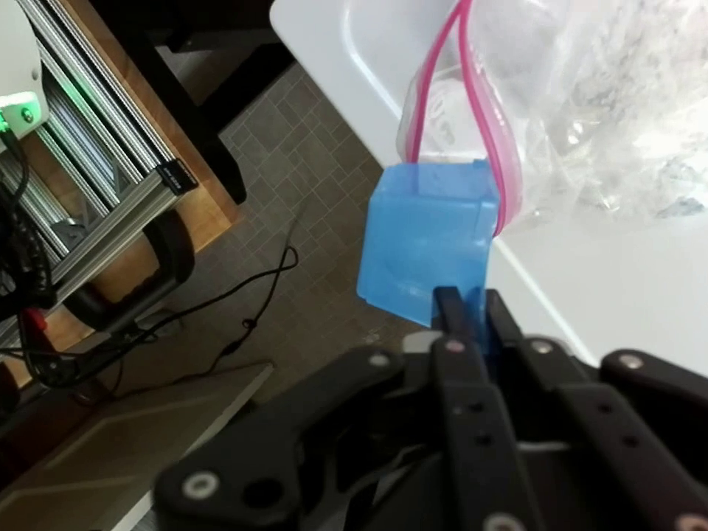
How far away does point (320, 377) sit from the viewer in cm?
11.4

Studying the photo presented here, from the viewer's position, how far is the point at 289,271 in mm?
1618

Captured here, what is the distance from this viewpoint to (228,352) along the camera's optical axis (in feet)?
6.028

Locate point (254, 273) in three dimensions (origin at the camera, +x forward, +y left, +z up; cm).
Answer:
(166.5, 30.3, -2.6)

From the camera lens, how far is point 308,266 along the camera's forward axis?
1.587 m

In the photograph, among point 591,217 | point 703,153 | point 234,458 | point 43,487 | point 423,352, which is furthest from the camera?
point 43,487

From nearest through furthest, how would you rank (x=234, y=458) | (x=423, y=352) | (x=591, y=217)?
(x=234, y=458), (x=423, y=352), (x=591, y=217)

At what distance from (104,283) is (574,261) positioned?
22.84 inches

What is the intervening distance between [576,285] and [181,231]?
0.429 metres

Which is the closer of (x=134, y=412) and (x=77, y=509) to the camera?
(x=77, y=509)

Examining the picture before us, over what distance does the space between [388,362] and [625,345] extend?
347 mm

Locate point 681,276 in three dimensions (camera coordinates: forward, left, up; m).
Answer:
(0.371, -0.228, -0.008)

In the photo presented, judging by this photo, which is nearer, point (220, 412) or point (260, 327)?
point (220, 412)

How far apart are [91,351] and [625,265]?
691 millimetres

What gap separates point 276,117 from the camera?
142.1 centimetres

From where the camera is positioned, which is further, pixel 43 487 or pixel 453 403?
pixel 43 487

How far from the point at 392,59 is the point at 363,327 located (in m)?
1.266

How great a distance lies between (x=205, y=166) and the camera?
613 mm

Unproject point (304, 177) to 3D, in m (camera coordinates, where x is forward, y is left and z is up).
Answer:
(1.469, 0.132, 0.239)

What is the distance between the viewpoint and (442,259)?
6.89 inches

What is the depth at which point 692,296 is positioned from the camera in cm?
37.3

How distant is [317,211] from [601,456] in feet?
4.698

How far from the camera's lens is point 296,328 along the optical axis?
5.575ft
